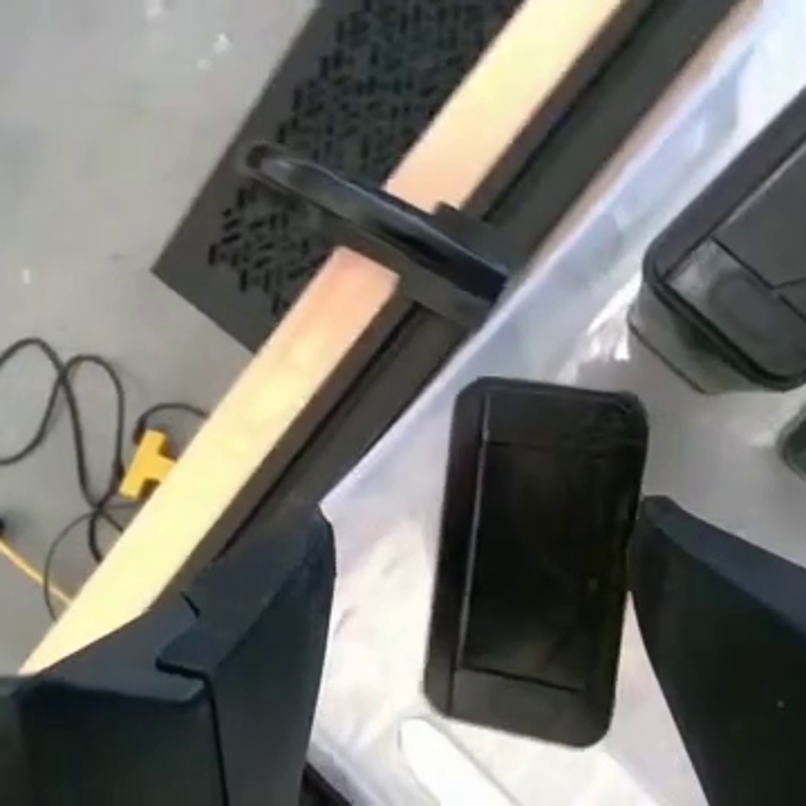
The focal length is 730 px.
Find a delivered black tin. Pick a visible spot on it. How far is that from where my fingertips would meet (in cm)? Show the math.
Where the fingertips would meet: at (478, 538), depth ≈ 11.0 cm
Delivered black tin: at (540, 605), depth ≈ 11.2 cm
Forward = object depth − fingertip depth = 11.2 − 11.0 = 0.2 cm
Right of the fingertips ≈ 1.0 cm
Down from the fingertips ≈ 1.1 cm
Total distance = √(forward² + right² + down²) = √(0.2² + 1.0² + 1.1²) = 1.5 cm
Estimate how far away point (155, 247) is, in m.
1.23
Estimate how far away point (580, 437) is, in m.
0.11
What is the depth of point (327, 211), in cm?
17.6
